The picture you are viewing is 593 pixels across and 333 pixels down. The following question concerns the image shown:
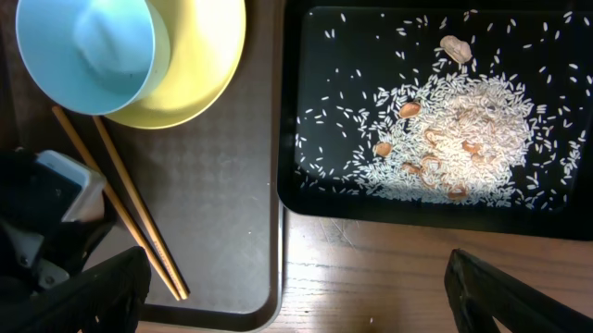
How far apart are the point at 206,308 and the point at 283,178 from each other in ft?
0.607

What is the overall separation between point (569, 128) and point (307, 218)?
0.243 meters

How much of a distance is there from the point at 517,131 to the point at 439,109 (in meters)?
0.068

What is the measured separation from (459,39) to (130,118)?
0.987ft

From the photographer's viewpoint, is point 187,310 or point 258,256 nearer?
point 258,256

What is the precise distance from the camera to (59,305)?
61 mm

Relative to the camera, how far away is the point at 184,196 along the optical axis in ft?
1.014

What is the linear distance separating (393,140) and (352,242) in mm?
110

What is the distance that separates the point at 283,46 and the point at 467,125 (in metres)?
0.168

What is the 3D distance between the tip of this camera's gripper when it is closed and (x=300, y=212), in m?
0.167

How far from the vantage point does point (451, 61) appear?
0.832 ft

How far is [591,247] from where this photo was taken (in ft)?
0.905

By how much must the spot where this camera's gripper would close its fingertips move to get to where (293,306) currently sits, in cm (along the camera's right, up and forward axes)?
(0.0, -12.0, 23.2)

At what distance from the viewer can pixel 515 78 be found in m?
0.250

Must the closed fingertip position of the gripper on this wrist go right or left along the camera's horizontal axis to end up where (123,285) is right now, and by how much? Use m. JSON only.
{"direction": "left", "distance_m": 0.047}

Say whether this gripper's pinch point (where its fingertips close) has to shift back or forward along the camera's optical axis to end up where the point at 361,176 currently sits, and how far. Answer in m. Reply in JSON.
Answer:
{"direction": "forward", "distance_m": 0.189}

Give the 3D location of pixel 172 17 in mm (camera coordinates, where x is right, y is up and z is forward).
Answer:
(-109, 134, 269)

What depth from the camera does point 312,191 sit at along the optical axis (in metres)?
0.292

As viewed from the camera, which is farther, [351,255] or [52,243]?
[351,255]

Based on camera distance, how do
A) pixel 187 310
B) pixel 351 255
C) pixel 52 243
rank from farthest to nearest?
pixel 187 310
pixel 351 255
pixel 52 243

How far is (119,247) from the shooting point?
0.331 metres

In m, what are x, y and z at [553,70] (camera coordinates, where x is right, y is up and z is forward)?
(0.215, 0.078, 0.246)

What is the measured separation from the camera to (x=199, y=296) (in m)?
0.334

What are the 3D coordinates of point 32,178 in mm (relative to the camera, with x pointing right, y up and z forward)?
(-185, -10, 211)

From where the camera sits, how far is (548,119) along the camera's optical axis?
0.254 meters

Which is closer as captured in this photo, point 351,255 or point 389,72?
point 389,72

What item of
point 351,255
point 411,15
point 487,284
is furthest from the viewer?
point 351,255
